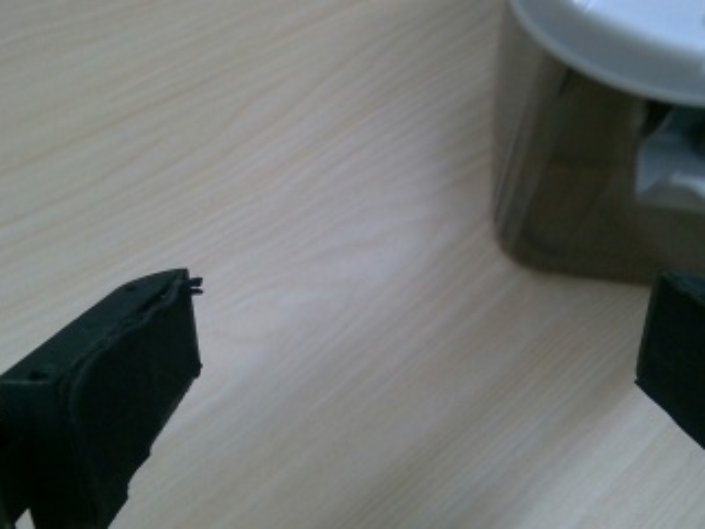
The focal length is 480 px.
- Tell me if point (622, 463) is farther away than point (468, 162). Return JSON.
- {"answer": false}
- distance from point (527, 402) to point (468, 162) in inches? Return JSON.
- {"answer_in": 5}
- What is the distance between the camera and point (697, 40) in inches? Return JSON.
- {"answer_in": 4}
- Give the depth of point (410, 175) relative to the camera. (Unit: inches) Return JSON.
- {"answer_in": 10}
